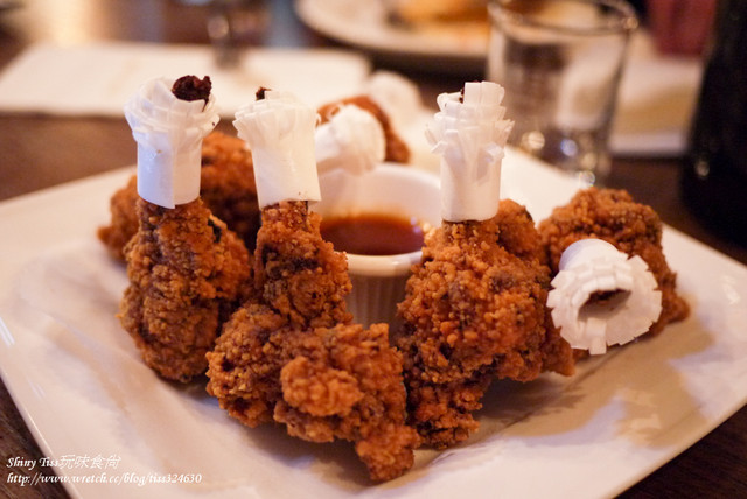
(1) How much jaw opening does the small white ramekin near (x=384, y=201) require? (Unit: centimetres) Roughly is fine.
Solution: About 6 cm, judging by the image.
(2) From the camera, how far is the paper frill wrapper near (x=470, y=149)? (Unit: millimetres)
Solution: Maybe 306 mm.
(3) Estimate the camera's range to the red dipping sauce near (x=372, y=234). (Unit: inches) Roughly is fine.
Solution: Around 15 in.
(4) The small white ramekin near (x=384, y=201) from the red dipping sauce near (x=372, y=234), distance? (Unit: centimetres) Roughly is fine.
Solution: 2 cm or so.
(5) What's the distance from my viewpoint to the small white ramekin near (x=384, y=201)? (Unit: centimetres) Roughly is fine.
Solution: 40 cm or so.
